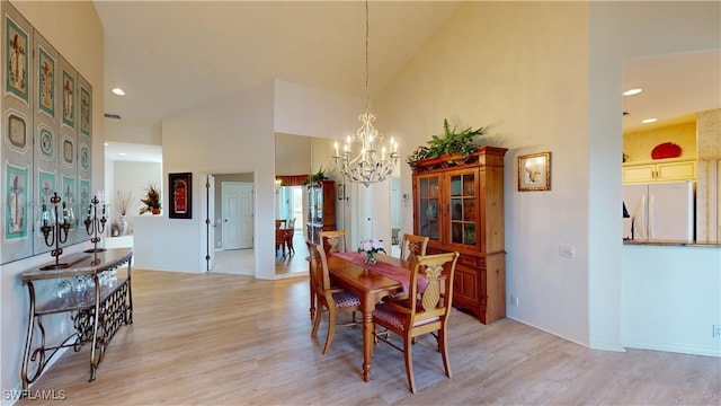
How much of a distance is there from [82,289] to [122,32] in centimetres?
320

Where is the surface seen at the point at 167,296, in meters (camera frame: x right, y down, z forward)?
(-2.95, 1.42, 4.53)

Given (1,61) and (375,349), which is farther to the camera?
(375,349)

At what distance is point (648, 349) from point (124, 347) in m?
5.13

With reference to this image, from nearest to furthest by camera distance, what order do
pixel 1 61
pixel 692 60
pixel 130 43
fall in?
pixel 1 61, pixel 692 60, pixel 130 43

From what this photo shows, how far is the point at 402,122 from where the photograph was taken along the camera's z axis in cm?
550

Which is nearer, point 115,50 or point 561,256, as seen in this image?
point 561,256

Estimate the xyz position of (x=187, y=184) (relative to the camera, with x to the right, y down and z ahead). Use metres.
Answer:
(-3.50, -0.38, 6.00)

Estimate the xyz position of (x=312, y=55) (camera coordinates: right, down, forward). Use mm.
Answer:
(-785, -2409, 4859)

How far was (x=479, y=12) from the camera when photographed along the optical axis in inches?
157

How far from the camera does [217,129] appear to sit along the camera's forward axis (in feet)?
19.0

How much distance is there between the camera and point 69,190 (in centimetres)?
285

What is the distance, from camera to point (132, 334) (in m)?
3.23

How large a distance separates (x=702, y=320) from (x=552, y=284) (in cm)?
122

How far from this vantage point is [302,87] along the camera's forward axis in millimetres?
5602

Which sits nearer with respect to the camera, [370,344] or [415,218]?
[370,344]

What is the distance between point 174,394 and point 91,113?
3264 mm

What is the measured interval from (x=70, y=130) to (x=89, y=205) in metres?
0.86

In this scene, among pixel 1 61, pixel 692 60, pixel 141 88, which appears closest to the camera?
pixel 1 61

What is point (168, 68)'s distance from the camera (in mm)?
4609

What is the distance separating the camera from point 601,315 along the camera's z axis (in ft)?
9.53

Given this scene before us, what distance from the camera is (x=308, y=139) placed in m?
7.20

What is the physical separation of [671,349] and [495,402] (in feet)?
7.05
